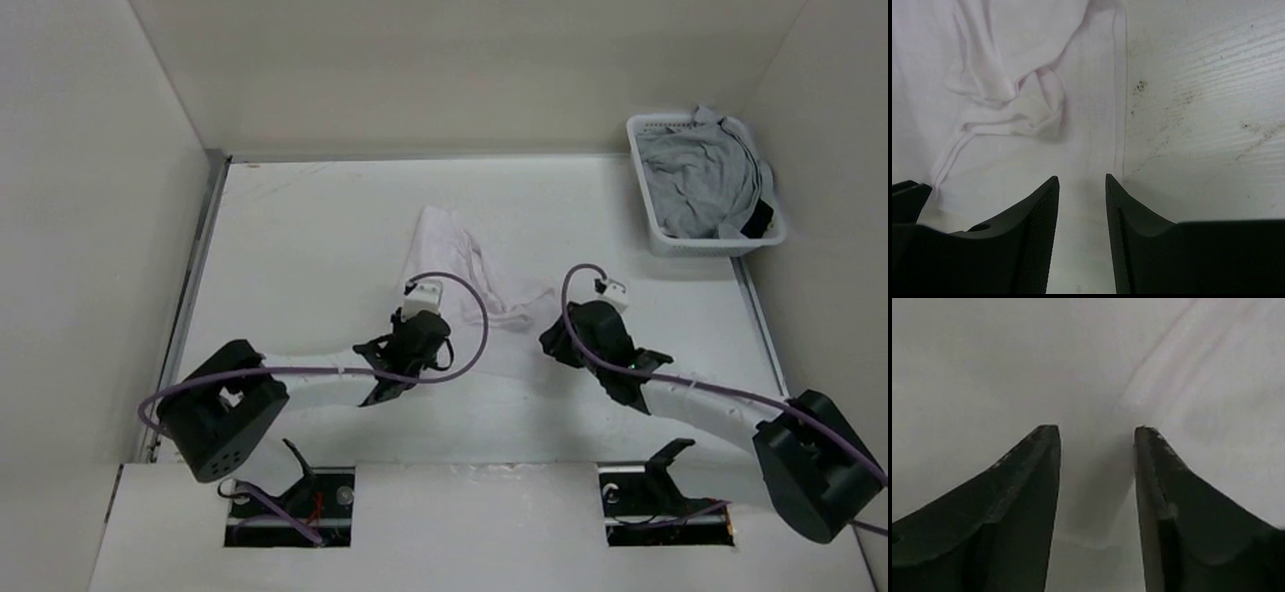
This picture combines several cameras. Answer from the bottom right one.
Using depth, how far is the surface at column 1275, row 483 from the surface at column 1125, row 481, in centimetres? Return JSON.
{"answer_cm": 4.6}
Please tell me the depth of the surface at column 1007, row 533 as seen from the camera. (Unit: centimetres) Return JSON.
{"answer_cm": 8.9}
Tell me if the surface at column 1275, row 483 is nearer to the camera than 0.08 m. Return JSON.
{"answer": false}
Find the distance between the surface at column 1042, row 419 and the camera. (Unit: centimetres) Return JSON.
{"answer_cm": 16.9}
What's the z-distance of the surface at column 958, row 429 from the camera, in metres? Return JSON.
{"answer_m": 0.171}
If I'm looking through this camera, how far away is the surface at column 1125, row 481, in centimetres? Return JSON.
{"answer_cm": 17.0}
